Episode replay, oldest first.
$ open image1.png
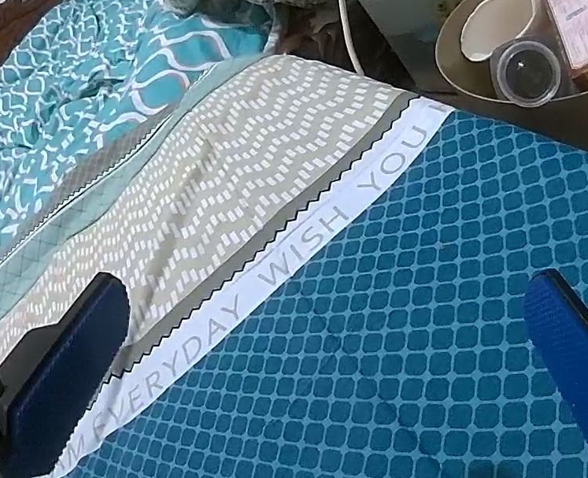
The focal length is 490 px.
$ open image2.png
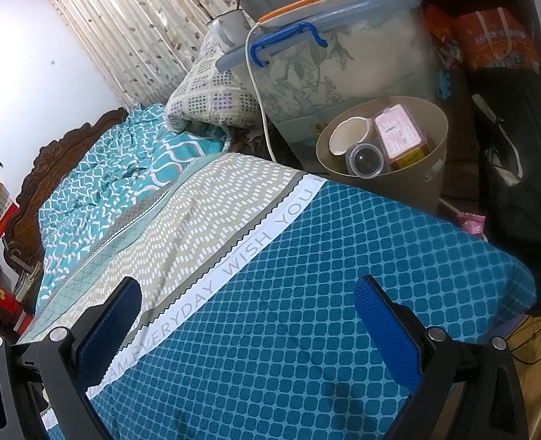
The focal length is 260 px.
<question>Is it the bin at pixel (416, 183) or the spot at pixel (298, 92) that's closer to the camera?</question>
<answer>The bin at pixel (416, 183)</answer>
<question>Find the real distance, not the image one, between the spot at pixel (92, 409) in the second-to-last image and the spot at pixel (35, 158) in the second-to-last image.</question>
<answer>0.927 m</answer>
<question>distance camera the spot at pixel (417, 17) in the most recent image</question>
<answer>0.292 m</answer>
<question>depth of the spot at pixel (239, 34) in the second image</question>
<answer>0.451 m</answer>
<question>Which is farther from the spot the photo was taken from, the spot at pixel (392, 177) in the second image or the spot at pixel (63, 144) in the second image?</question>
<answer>The spot at pixel (63, 144) in the second image</answer>
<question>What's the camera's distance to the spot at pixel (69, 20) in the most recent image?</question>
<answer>1.344 m</answer>
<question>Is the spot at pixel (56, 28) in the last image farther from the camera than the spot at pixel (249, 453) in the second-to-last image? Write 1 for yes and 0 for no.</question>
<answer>1</answer>
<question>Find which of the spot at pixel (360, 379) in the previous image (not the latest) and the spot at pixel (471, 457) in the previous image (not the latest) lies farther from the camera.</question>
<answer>The spot at pixel (360, 379) in the previous image (not the latest)</answer>
